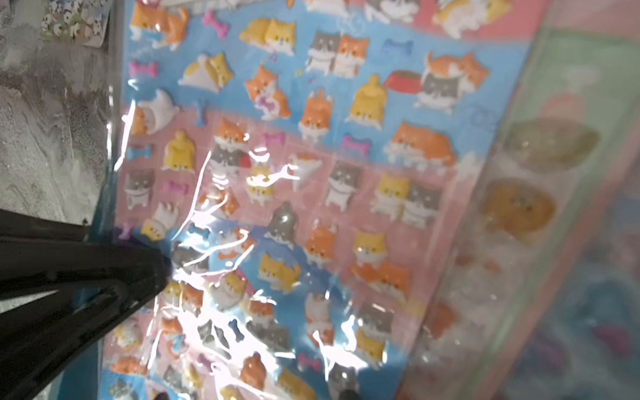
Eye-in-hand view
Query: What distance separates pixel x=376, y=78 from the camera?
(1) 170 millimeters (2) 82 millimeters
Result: 2
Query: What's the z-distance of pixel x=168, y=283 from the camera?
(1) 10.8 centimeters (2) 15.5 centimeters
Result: 1
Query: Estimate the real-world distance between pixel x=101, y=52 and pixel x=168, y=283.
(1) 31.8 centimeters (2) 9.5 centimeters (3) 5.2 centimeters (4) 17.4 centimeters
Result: 4
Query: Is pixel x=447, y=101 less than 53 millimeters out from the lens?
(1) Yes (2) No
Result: 2
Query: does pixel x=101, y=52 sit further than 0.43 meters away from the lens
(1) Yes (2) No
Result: 2
